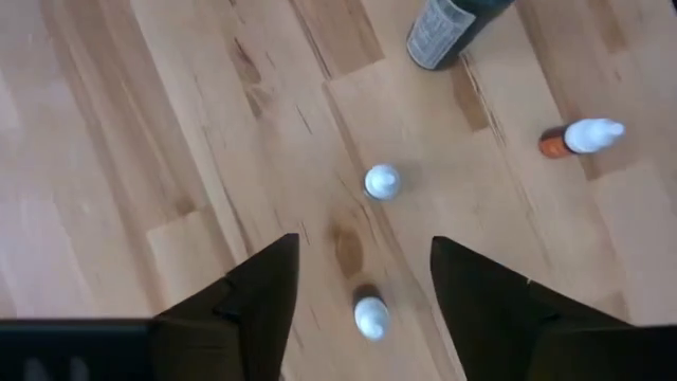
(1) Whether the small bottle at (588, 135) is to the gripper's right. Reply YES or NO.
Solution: YES
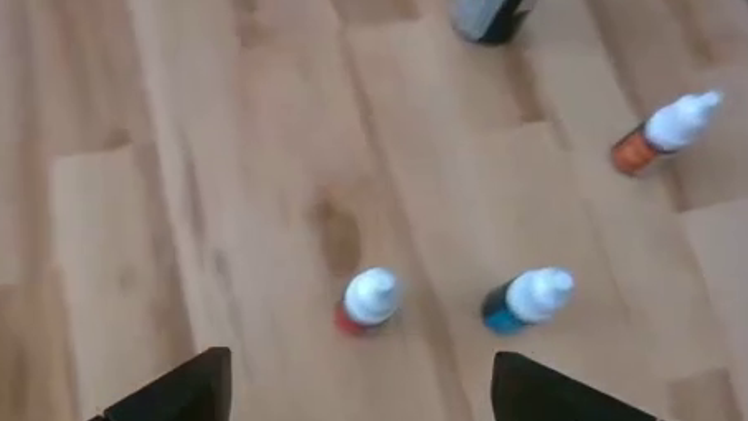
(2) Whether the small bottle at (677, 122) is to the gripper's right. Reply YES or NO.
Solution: YES
